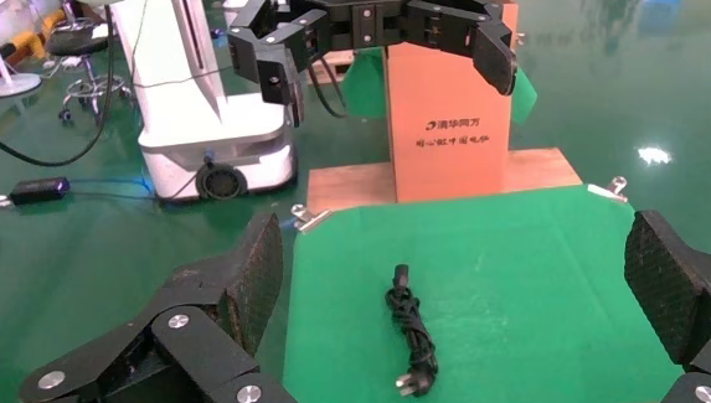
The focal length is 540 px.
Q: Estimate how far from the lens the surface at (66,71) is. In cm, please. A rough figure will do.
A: About 414 cm from the camera.
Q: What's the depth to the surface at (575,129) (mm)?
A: Close to 2370 mm.
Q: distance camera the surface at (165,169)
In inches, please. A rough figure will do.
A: That's 94 in.
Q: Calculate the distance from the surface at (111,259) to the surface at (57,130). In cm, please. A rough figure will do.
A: Estimated: 140 cm.
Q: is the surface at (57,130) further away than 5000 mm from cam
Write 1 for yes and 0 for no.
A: 0
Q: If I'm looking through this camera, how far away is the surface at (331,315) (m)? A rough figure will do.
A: Looks like 0.79 m.
